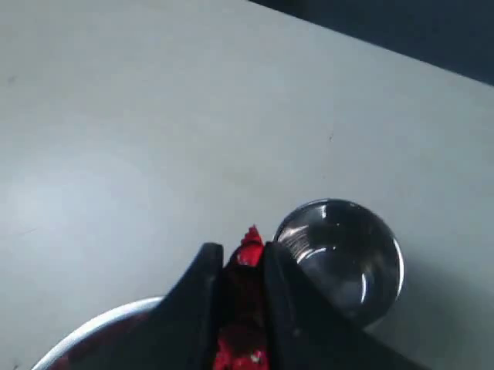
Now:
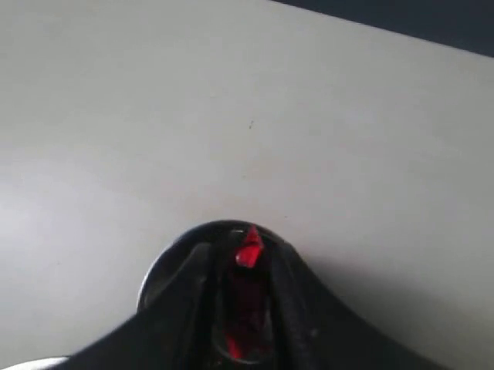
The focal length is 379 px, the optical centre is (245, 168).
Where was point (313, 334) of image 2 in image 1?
on the gripper
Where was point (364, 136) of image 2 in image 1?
[427, 153]
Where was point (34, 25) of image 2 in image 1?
[154, 38]
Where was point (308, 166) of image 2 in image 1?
[378, 172]
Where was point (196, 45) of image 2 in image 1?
[288, 67]
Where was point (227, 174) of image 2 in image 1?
[310, 171]
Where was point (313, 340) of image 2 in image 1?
on the gripper
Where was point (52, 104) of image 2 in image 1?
[168, 103]
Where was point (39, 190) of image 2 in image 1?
[157, 169]
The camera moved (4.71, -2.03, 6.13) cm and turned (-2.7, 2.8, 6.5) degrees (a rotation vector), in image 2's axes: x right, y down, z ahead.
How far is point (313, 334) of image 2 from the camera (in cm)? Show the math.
Match in image 1: it moves with the camera, so can't triangulate
Depth ~ 7.0 cm
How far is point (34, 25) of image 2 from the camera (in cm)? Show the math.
Match in image 1: (154, 38)
Lens distortion: small
Without the rotation = (154, 38) rotated by (2.7, -2.8, -6.5) degrees = (117, 28)
Disparity in x = 117 - 34 = 83 px
Pixels from centre = 117 - 245 = -128 px
Depth = (focal length * move right - pixels from centre * move ahead) / disparity = (379 * 4.71 - (-128) * 6.13) / 83 = (1785.09 - (-784.64)) / 83 = 2569.73 / 83 = 31.0 cm
